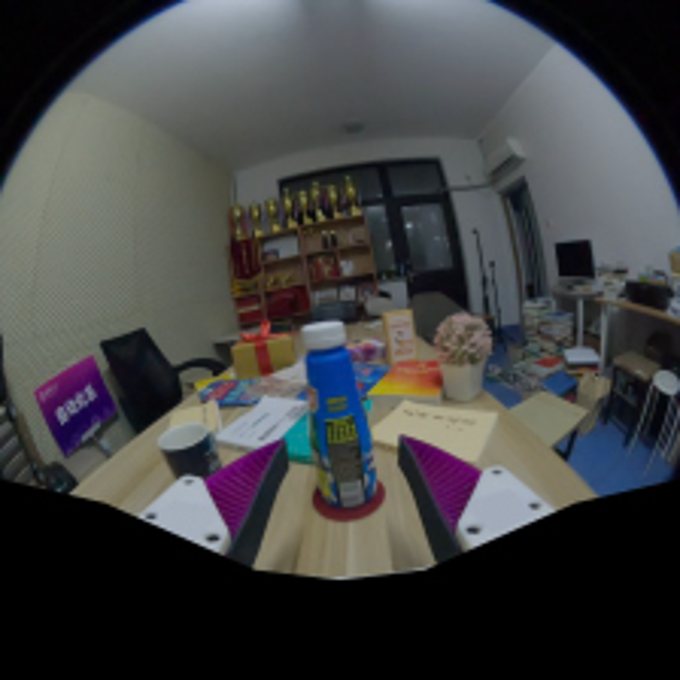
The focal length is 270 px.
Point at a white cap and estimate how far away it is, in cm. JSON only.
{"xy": [326, 335], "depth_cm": 23.7}
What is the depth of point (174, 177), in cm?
188.4
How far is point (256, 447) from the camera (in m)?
0.40
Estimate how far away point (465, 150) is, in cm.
294.8
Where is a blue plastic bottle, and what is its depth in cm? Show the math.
Position in the image: (338, 426)
Edge pixels: (310, 419), (363, 409)
Span in pixels = sqrt((363 - 310)**2 + (419 - 409)**2) = 54 px
Real span ~ 5.2 cm
Distance from the camera = focal length * real span / span in pixels = 270 * 5.2 / 54 = 26.0 cm
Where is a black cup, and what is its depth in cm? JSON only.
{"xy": [186, 450], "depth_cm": 25.8}
